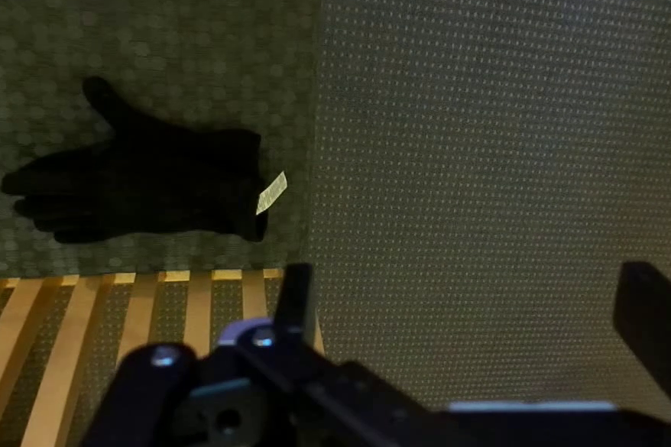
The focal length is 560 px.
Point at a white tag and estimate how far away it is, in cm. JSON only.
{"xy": [270, 192], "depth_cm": 62.7}
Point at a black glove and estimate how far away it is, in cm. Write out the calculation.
Location: (153, 180)
Endpoints: (31, 161), (259, 157)
Apparent size = √((259 − 31)² + (161 − 157)²) = 228 px
Physical size ≈ 22.6 cm
Distance = focal length × physical size / apparent size = 560 × 22.6 / 228 = 55.5 cm
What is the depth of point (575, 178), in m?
1.573
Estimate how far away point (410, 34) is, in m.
1.291
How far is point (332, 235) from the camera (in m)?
1.491
